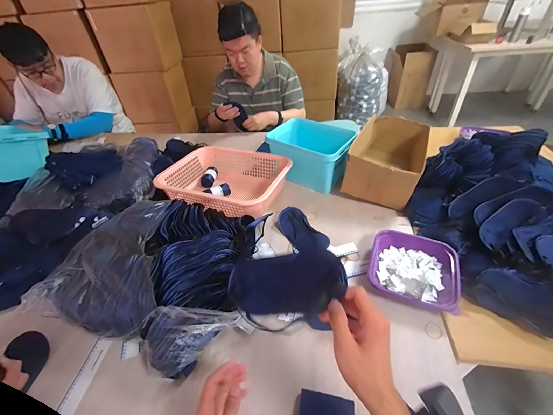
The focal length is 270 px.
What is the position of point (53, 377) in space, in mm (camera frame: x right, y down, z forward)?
(-438, 335, 514)

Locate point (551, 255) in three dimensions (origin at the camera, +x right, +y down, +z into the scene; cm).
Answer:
(60.2, 10.5, 58.2)

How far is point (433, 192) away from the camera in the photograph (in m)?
0.757

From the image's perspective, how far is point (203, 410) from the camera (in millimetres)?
356

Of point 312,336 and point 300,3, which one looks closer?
point 312,336

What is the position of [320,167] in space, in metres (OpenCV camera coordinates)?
(0.140, -0.128, 0.850)

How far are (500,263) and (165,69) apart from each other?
2.557 m

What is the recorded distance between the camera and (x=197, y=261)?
0.590 metres

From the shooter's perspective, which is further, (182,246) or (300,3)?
(300,3)

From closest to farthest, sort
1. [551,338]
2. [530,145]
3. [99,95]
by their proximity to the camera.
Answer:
[551,338] → [530,145] → [99,95]

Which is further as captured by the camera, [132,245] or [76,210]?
[76,210]

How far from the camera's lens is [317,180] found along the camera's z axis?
883 millimetres

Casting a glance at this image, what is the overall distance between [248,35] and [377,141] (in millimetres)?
742

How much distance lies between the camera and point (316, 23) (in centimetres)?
224.8

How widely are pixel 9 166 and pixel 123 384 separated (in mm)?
957

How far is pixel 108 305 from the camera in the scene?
52.4 centimetres

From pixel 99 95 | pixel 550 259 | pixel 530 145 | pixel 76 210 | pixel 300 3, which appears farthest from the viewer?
pixel 300 3

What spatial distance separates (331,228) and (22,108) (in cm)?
189.5

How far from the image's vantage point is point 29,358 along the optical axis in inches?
21.30

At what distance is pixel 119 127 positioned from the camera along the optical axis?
171.4cm

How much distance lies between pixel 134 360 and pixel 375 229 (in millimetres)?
651

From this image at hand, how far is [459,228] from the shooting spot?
2.271ft

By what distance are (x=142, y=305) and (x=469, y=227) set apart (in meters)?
0.789
